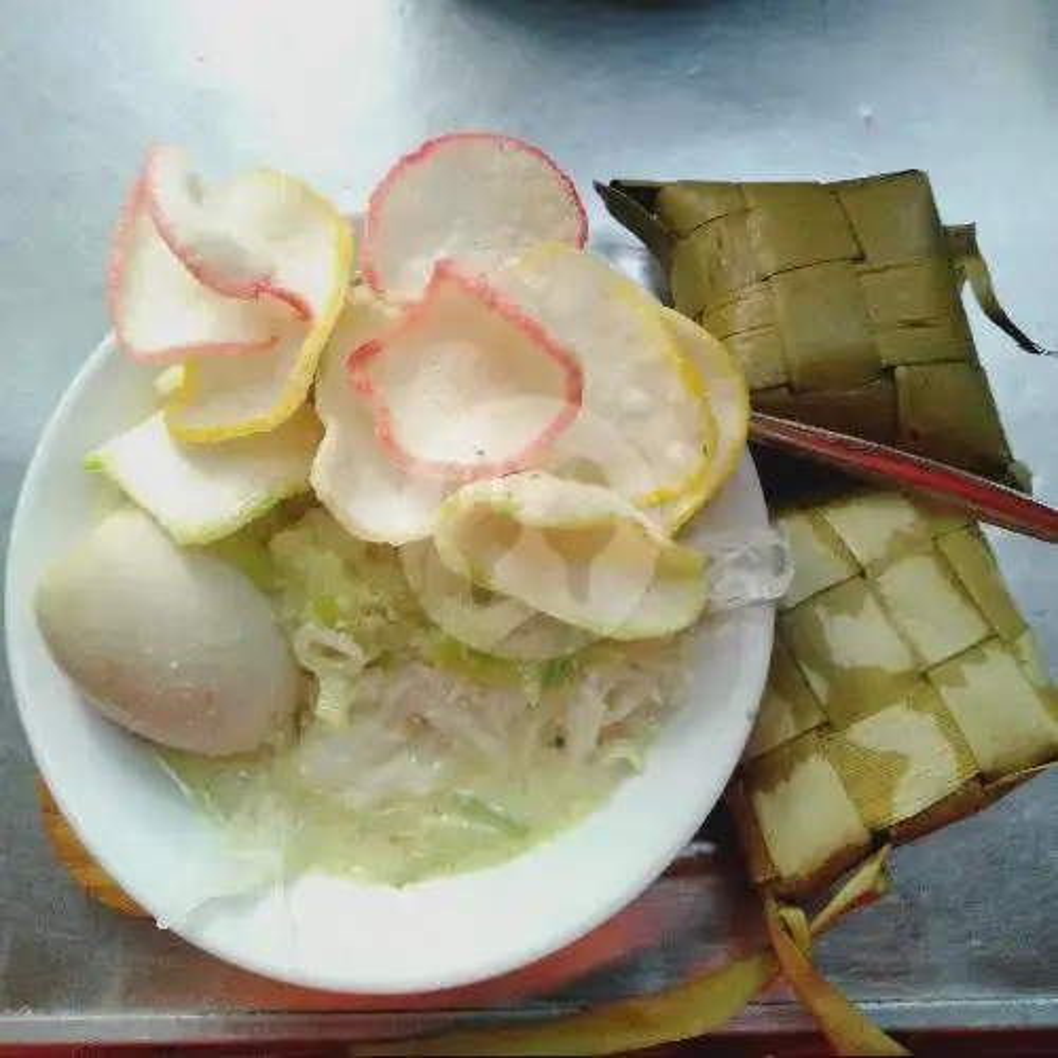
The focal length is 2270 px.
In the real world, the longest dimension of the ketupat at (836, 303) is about 11.5 centimeters.
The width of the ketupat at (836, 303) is 6.5 centimeters.
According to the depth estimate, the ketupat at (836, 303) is 52.4 centimeters from the camera.
